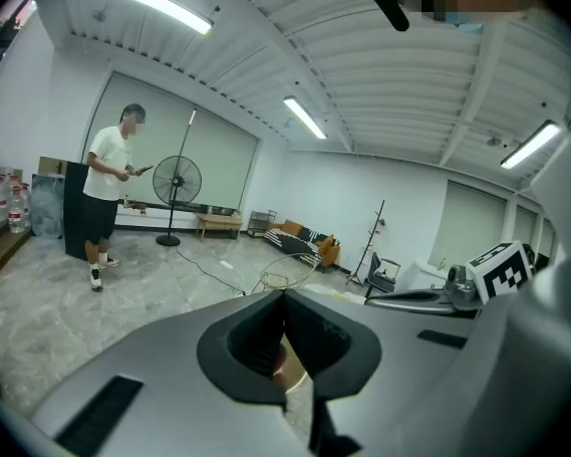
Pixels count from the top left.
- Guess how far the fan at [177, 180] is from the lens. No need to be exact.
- 197 centimeters or so.
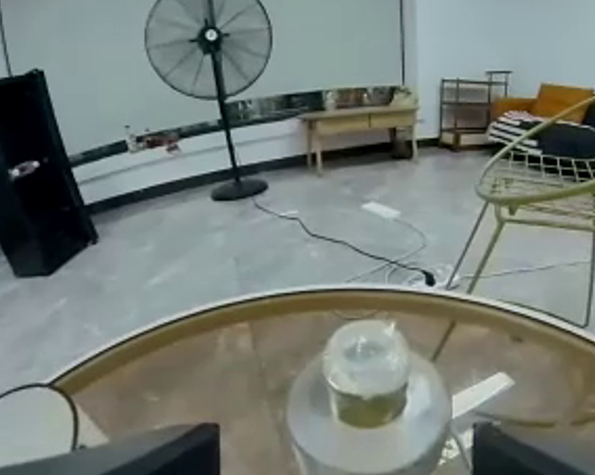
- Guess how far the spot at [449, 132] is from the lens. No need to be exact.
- 293 centimeters or so.
